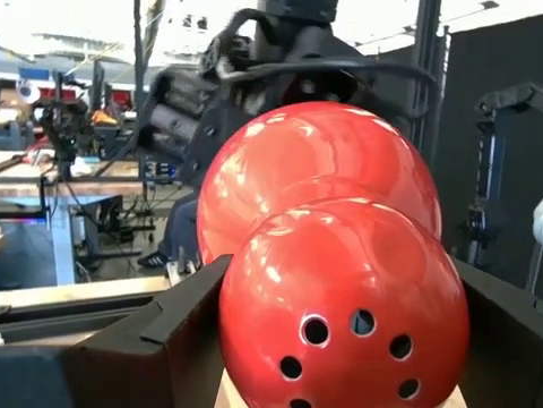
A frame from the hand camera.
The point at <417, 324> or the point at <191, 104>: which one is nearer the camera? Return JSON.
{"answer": "point at <417, 324>"}

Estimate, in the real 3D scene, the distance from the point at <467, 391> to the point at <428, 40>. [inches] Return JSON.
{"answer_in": 26}

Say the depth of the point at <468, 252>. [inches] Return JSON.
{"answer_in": 32}

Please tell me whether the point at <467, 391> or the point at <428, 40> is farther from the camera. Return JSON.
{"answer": "point at <428, 40>"}

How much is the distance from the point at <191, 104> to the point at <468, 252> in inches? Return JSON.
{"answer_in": 31}

